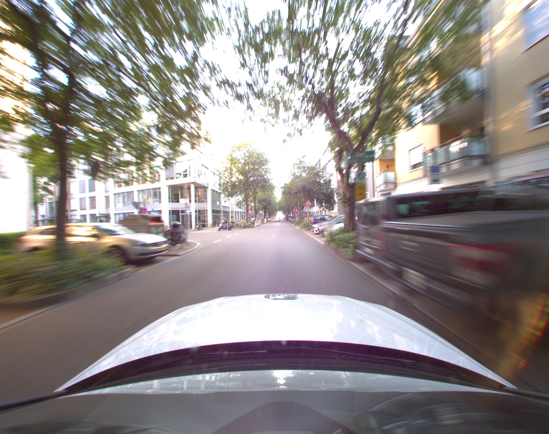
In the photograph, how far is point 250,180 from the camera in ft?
93.9

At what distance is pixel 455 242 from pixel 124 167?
11.0 m

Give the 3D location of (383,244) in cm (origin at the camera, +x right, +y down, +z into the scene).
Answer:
(190, 50, 369)

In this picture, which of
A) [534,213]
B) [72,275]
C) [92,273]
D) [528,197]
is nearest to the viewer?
[534,213]

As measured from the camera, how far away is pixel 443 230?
2.26 m

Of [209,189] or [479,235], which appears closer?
[479,235]

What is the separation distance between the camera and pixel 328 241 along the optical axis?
33.3ft

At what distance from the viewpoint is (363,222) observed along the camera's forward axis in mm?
5654

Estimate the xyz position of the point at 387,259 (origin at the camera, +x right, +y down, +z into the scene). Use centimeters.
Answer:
(199, 79, 375)

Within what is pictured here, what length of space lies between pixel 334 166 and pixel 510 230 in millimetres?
8680

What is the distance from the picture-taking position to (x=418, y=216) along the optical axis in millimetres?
3743

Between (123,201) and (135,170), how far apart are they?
1274 inches

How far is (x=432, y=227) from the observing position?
2456 millimetres

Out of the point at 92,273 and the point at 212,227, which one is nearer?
the point at 92,273

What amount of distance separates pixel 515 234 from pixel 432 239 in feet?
2.20

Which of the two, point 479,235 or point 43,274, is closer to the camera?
point 479,235

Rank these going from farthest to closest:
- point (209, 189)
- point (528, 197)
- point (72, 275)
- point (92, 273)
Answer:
point (209, 189), point (92, 273), point (72, 275), point (528, 197)

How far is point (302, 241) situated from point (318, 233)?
2.63 meters

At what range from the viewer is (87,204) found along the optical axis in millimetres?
37746

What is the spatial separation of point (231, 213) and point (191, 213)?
18.6 m

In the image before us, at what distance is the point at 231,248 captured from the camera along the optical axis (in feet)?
33.4

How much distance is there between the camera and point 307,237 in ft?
47.6

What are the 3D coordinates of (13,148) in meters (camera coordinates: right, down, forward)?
(-7.75, -1.94, 6.02)
